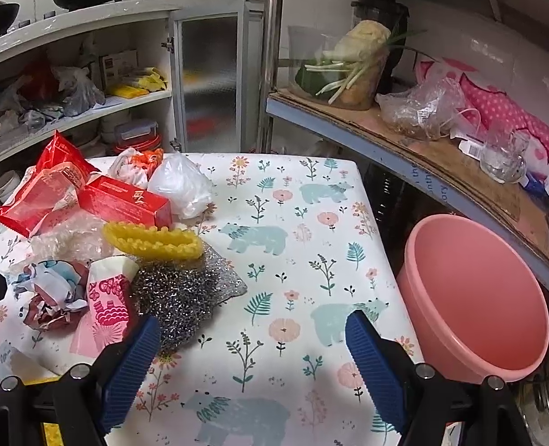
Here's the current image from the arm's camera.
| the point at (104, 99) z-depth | 814 mm |
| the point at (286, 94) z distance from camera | 545 mm |
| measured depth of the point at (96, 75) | 866 mm |
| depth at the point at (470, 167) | 380 mm |
